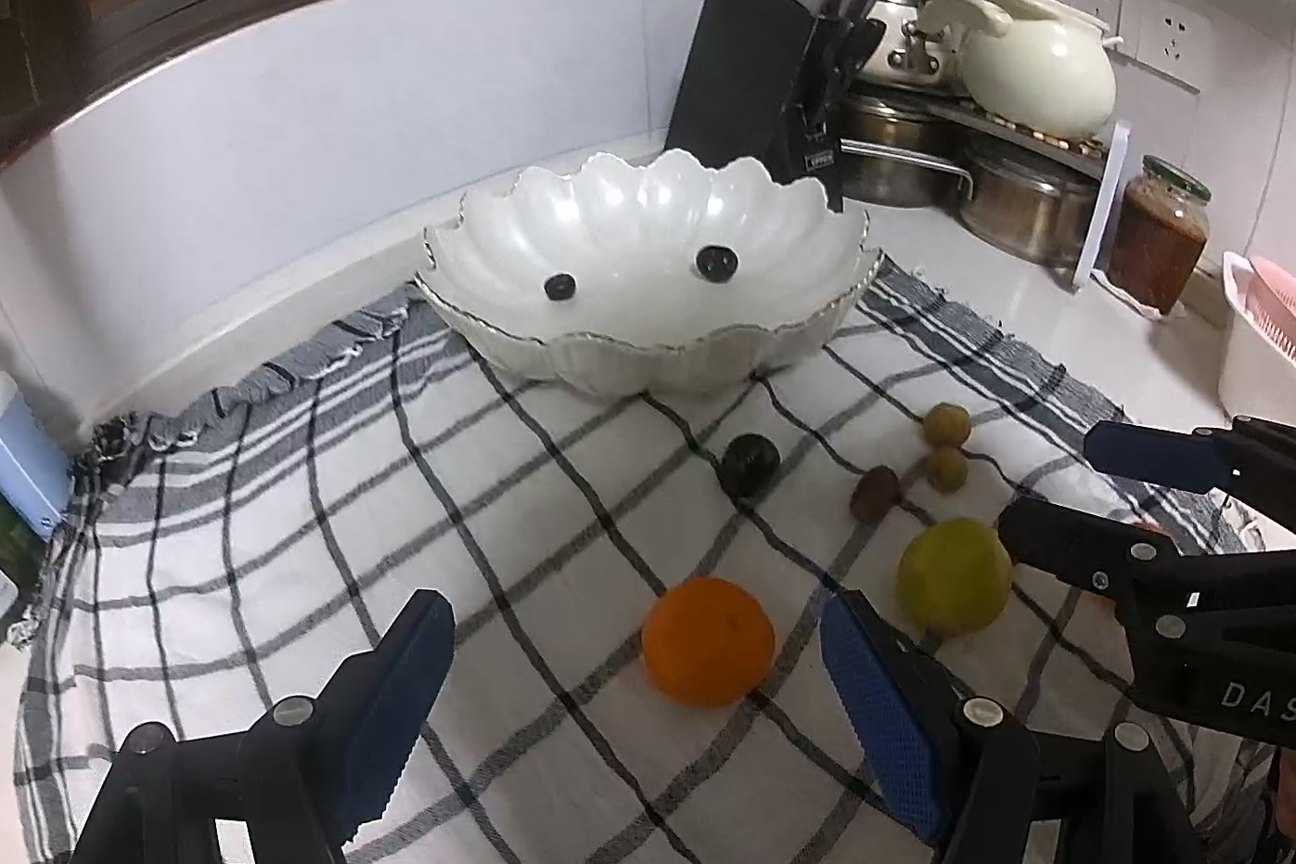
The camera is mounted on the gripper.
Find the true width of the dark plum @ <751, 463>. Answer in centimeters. 3.1 cm
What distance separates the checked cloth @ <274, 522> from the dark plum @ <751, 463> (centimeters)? 24.9 cm
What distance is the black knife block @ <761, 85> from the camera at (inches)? 14.5 in
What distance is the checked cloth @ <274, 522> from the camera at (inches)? 10.3 in
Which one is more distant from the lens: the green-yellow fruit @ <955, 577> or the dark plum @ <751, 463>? The dark plum
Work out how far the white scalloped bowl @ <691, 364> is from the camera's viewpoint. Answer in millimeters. 251 mm
